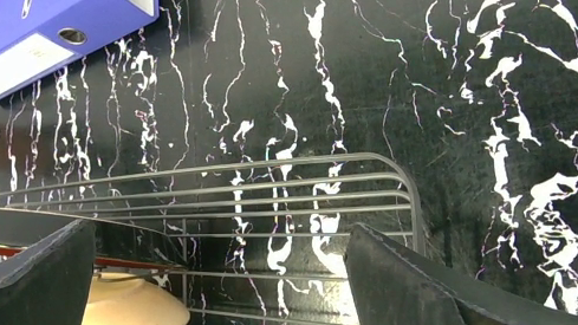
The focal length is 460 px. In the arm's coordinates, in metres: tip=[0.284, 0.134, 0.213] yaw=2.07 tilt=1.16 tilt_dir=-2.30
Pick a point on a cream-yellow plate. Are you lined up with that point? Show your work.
Cream-yellow plate: pixel (130, 314)
Where the gripper would land if lowered straight down: (400, 242)
Gap right in the image ≈ -0.142 m
Gap up in the image ≈ -0.046 m
Image right, in the arm's axes = (cos(yaw), sin(yaw)) = (cos(2.07), sin(2.07)) = (-0.479, 0.878)
Image up, in the arm's axes = (-sin(yaw), cos(yaw)) = (-0.878, -0.479)
Move = gap right × image right + gap up × image up = -0.142 × (-0.479, 0.878) + (-0.046) × (-0.878, -0.479) = (0.108, -0.103) m
Target = tip + move = (0.284, 0.134) + (0.108, -0.103) = (0.392, 0.031) m
Length of the move = √(0.108² + (-0.103)²) = 0.149 m
Lined up (within 0.02 m)? 0.149 ≥ 0.02, so no
